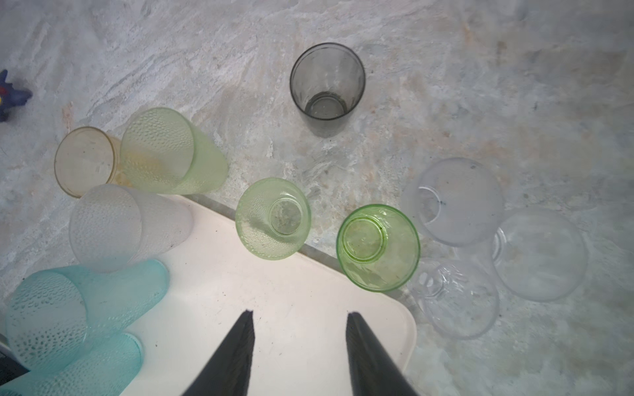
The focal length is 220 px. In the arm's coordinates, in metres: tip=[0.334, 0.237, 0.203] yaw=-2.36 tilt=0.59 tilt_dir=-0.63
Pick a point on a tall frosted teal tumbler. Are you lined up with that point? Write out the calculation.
Tall frosted teal tumbler: at (71, 306)
Where the gripper would land: (314, 259)
Error right in the image ≈ -0.192 m
Error up in the image ≈ -0.020 m
Image right, in the arm's axes = (cos(yaw), sin(yaw)) = (cos(-2.36), sin(-2.36)) = (-0.710, -0.704)
Image up, in the arm's axes = (-sin(yaw), cos(yaw)) = (0.704, -0.710)
Move = error right · image right + error up · image up = -0.192 · (-0.710, -0.704) + (-0.020) · (0.704, -0.710) = (0.122, 0.149) m
New position = tip + move = (0.334, 0.237) + (0.122, 0.149) = (0.456, 0.386) m
Length of the move = √(0.122² + 0.149²) = 0.193 m
Lined up (within 0.02 m)? 0.193 ≥ 0.02, so no
